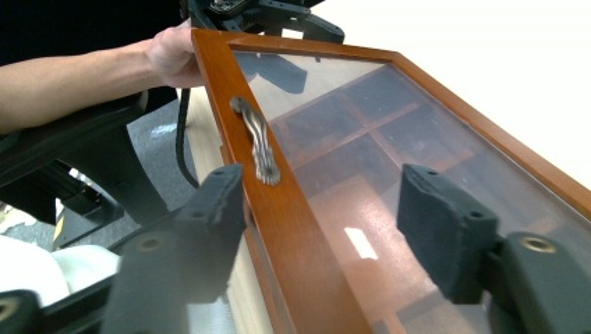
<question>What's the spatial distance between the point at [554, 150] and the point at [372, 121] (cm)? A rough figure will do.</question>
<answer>17 cm</answer>
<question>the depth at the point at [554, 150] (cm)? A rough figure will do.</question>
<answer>25 cm</answer>
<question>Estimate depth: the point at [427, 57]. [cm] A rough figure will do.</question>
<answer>37 cm</answer>
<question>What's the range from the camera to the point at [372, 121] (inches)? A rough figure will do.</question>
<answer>8 in</answer>
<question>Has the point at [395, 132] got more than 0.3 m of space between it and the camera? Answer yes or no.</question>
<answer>no</answer>
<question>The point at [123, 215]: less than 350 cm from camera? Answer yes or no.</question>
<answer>yes</answer>
